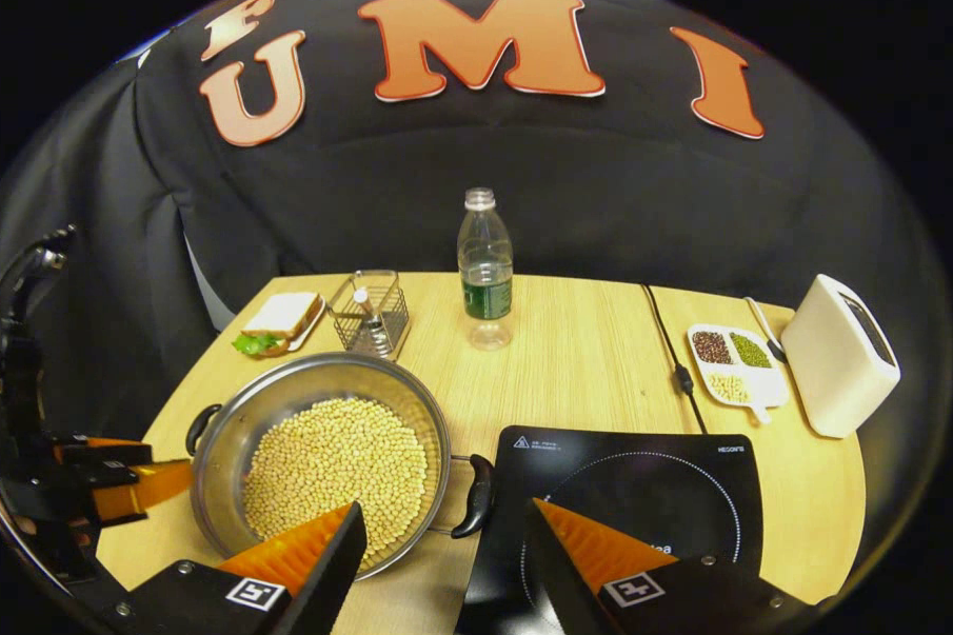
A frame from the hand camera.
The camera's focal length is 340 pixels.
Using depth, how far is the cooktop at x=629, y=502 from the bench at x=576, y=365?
21.0 cm
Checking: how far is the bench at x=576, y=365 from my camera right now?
40.3 cm
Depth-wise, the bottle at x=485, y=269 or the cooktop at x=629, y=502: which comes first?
the cooktop
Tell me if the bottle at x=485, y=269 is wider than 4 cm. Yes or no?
yes
